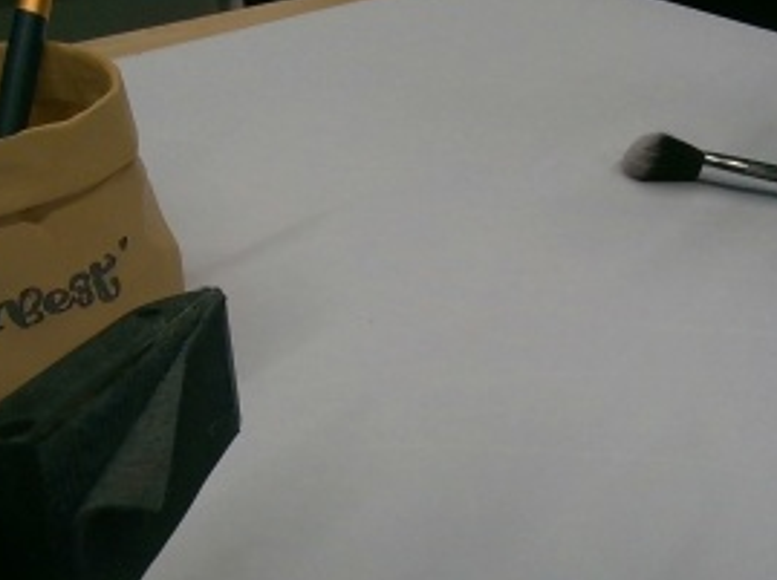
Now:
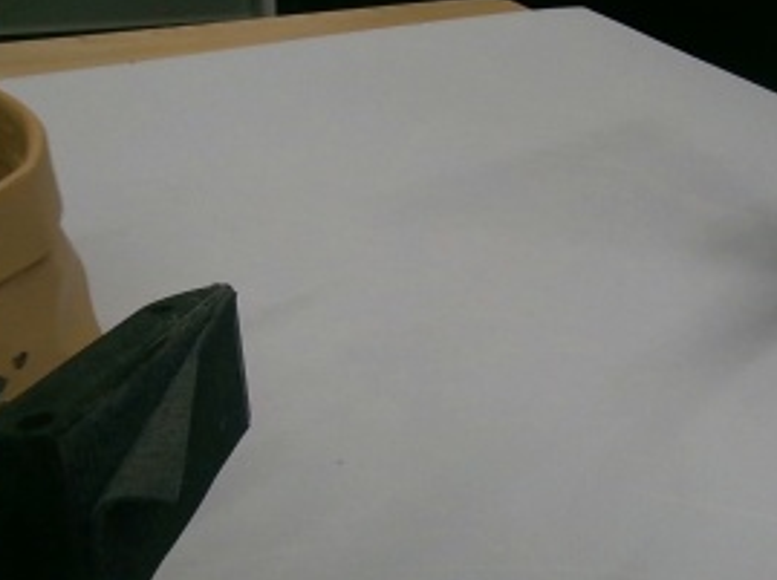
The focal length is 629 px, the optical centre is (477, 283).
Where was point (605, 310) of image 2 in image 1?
[576, 200]
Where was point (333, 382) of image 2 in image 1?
[356, 269]
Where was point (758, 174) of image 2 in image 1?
[708, 85]
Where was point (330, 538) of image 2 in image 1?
[371, 368]
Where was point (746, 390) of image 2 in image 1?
[700, 246]
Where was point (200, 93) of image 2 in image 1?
[204, 71]
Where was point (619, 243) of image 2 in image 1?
[586, 150]
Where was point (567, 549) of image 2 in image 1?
[558, 361]
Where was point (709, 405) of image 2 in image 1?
[668, 259]
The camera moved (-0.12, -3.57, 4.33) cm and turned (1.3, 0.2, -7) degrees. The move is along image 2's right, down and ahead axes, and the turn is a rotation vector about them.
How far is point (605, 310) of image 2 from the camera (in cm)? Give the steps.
Same point in image 1: (576, 200)
Lens distortion: small
Without the rotation = (576, 200) rotated by (-1.3, -0.2, 7) degrees = (582, 227)
Parallax in y = 227 - 310 = -83 px
Pixels from centre = 227 - 283 = -56 px
Depth = (focal length × move down - pixels from centre × move ahead) / parallax = (629 × (-3.57) - (-56) × 4.33) / (-83) = (-2245.53 - (-242.48)) / (-83) = -2003.05 / (-83) = 24.1 cm
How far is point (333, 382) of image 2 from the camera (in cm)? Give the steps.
Same point in image 1: (356, 269)
Lens distortion: small
Without the rotation = (356, 269) rotated by (-1.3, -0.2, 7) degrees = (356, 268)
Parallax in y = 268 - 382 = -114 px
Pixels from centre = 268 - 283 = -15 px
Depth = (focal length × move down - pixels from centre × move ahead) / parallax = (629 × (-3.57) - (-15) × 4.33) / (-114) = (-2245.53 - (-64.95)) / (-114) = -2180.58 / (-114) = 19.1 cm
